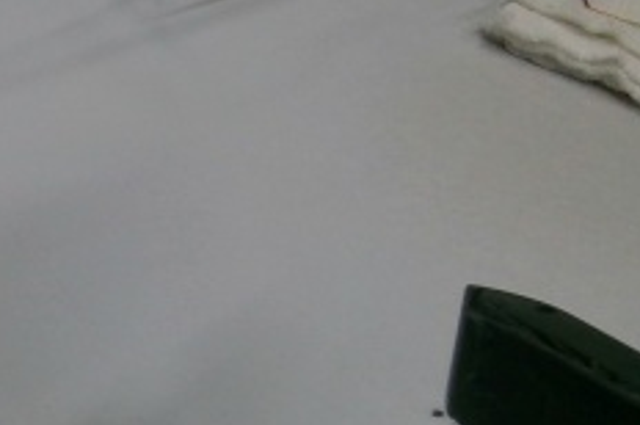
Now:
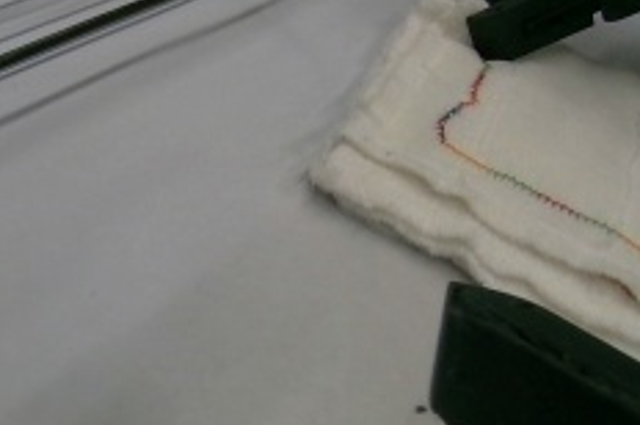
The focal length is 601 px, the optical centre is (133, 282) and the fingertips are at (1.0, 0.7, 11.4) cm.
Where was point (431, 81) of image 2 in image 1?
out of view
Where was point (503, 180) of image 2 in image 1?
out of view
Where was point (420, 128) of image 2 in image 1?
out of view
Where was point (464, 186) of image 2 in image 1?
[612, 26]
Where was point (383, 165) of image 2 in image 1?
[545, 15]
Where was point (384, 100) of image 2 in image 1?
out of view
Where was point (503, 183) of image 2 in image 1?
out of view
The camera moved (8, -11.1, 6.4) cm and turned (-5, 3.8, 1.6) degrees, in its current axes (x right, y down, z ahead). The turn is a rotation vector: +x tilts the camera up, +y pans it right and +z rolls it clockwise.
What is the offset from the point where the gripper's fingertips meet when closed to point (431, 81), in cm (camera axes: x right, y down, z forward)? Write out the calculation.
Match in image 1: out of view, so can't triangulate
Estimated depth ≈ 23.4 cm
Right of the camera = (x - centre x) * depth / focal length = (431 - 133) * 23.4 / 601 = 11.6 cm
Down from the camera = (y - centre y) * depth / focal length = (81 - 282) * 23.4 / 601 = -7.8 cm
Offset = (right, down, depth) - fingertips = (11.6, -7.8, 23.4) - (1.0, 0.7, 11.4) = (10.6, -8.5, 12.0) cm
If I closed now, would that point be between the fingertips? no
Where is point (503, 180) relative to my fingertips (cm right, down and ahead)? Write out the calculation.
Match in image 1: out of view, so can't triangulate
Estimated depth ≈ 21.0 cm
Right of the camera ≈ 13.1 cm
Down from the camera ≈ -3.6 cm
Offset = (right, down, depth) - fingertips = (13.1, -3.6, 21.0) - (1.0, 0.7, 11.4) = (12.1, -4.3, 9.6) cm
If I closed now, would that point be between the fingertips? no
